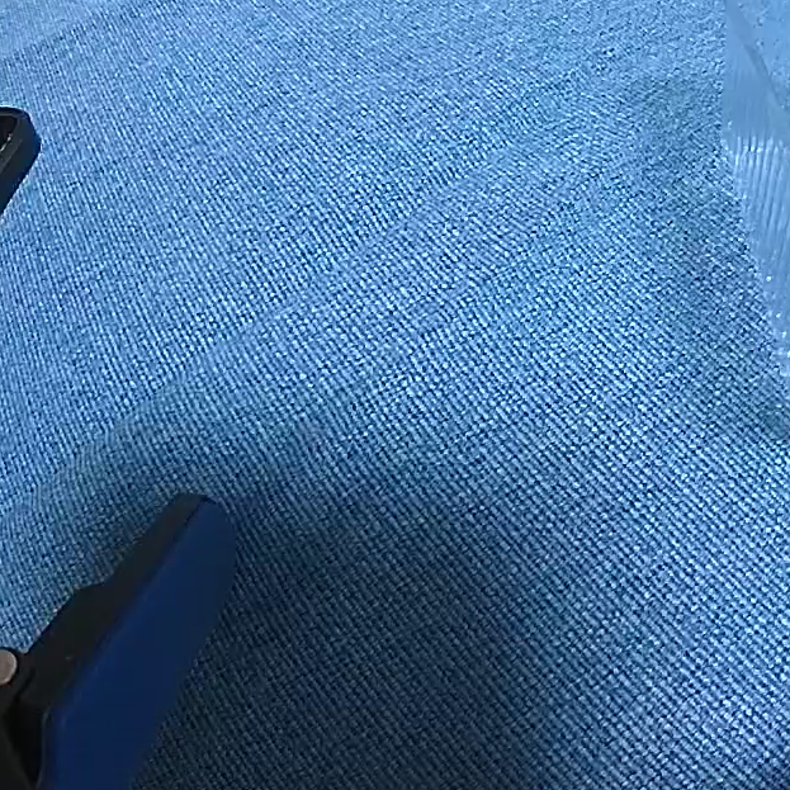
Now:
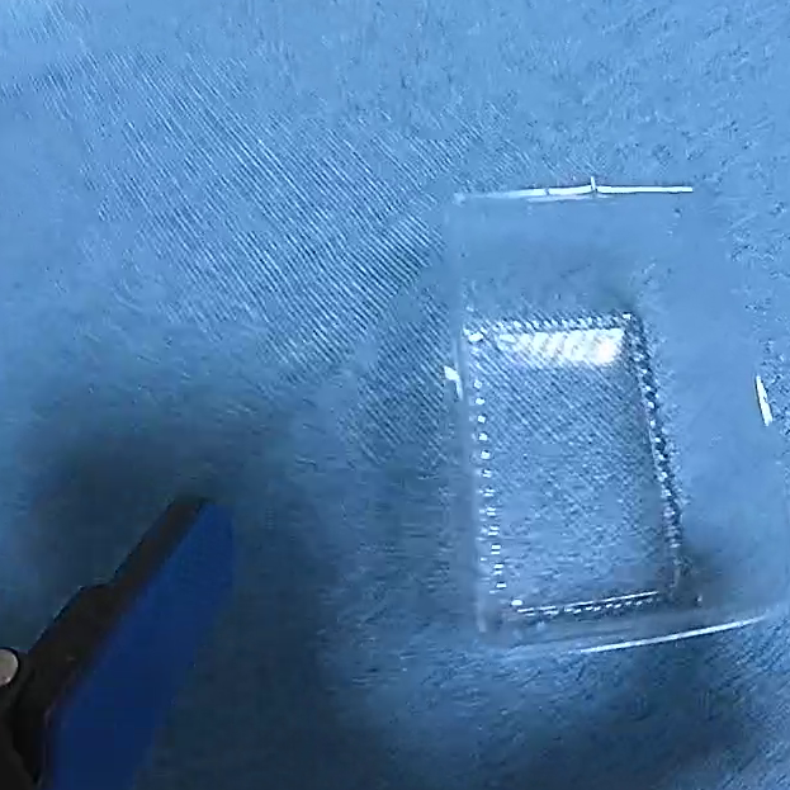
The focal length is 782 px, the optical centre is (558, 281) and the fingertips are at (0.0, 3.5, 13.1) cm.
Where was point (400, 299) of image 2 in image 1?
[653, 121]
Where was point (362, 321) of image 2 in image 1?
[615, 139]
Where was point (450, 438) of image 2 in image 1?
[722, 245]
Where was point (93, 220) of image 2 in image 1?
[302, 70]
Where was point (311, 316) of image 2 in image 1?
[559, 136]
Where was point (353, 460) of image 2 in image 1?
[619, 265]
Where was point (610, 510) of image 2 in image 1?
out of view
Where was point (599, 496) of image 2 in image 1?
out of view
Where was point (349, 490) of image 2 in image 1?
[617, 293]
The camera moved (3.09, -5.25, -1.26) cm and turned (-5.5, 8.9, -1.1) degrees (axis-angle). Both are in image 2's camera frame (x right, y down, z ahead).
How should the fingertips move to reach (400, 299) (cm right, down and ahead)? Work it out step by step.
Match in image 1: (653, 121)
Lens distortion: small
Corrected for the turn = (653, 121) rotated by (5.5, -8.9, 1.1) degrees = (536, 43)
Shift in y = 43 − 299 = -256 px
Pixels from centre = 43 − 281 = -238 px
Depth = (focal length × move down − pixels from centre × move ahead) / shift = (782 × (-5.25) − (-238) × (-1.26)) / (-256) = (-4105.5 − 299.88) / (-256) = -4405.38 / (-256) = 17.2 cm
Right of the camera = (x − centre x) × depth / focal length = (400 − 558) × 17.2 / 782 = -3.5 cm
Down from the camera = (y − centre y) × depth / focal length = (299 − 281) × 17.2 / 782 = 0.4 cm
Offset = (right, down, depth) − fingertips = (-3.5, 0.4, 17.2) − (0.0, 3.5, 13.1) = (-3.5, -3.1, 4.1) cm
Between the fingers? no
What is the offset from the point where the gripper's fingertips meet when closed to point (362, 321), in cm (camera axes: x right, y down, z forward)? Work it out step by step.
Match in image 1: (615, 139)
Lens distortion: small
Corrected for the turn = (615, 139) rotated by (5.5, -8.9, 1.1) degrees = (497, 60)
Shift in y = 60 − 321 = -261 px
Pixels from centre = 60 − 281 = -221 px
Depth = (focal length × move down − pixels from centre × move ahead) / shift = (782 × (-5.25) − (-221) × (-1.26)) / (-261) = (-4105.5 − 278.46) / (-261) = -4383.96 / (-261) = 16.8 cm
Right of the camera = (x − centre x) × depth / focal length = (362 − 558) × 16.8 / 782 = -4.2 cm
Down from the camera = (y − centre y) × depth / focal length = (321 − 281) × 16.8 / 782 = 0.9 cm
Offset = (right, down, depth) − fingertips = (-4.2, 0.9, 16.8) − (0.0, 3.5, 13.1) = (-4.2, -2.6, 3.7) cm
Between the fingers? no
